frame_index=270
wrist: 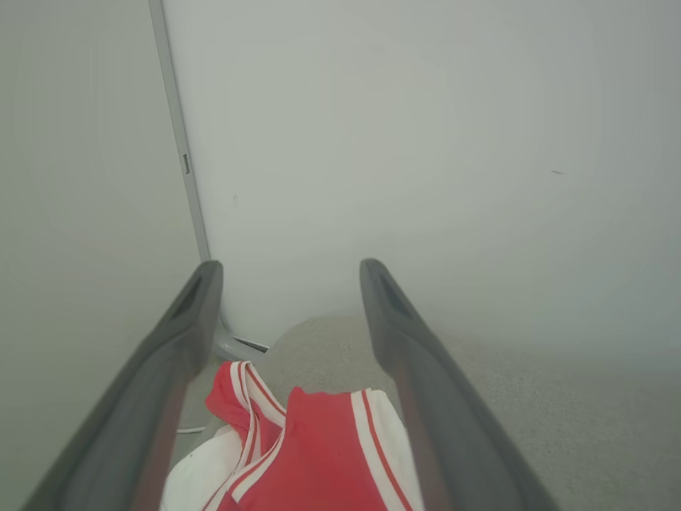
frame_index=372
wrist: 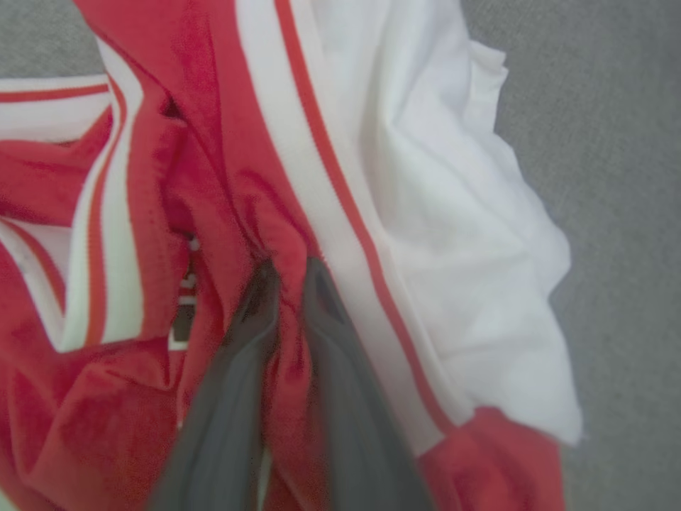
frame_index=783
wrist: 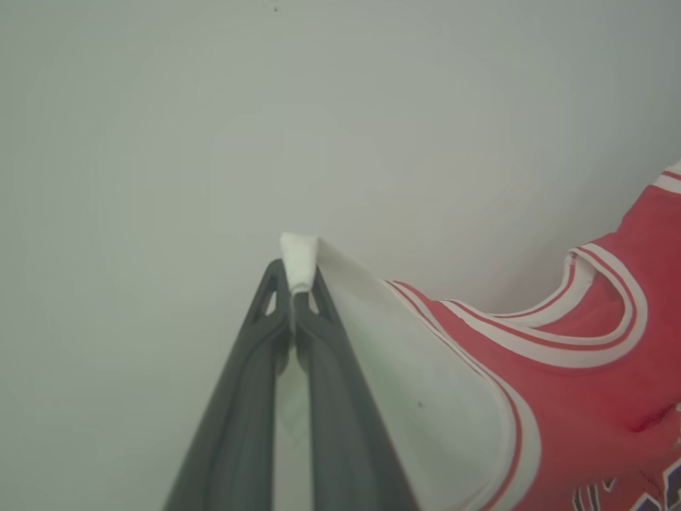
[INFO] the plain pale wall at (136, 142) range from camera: 10 inches
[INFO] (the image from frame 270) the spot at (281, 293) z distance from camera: 29 inches
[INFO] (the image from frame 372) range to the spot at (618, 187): 5 inches
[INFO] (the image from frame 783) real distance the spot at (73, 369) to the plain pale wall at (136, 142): 8 inches
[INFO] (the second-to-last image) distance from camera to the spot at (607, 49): 6 inches
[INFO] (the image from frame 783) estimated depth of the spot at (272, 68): 10 inches
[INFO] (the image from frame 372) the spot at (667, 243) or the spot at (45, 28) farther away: The spot at (667, 243)
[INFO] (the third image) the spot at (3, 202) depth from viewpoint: 9 inches
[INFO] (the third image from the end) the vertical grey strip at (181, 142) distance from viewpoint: 25 inches
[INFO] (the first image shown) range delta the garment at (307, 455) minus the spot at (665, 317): -10 inches
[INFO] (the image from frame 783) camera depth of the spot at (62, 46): 9 inches
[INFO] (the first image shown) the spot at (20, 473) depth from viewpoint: 18 inches
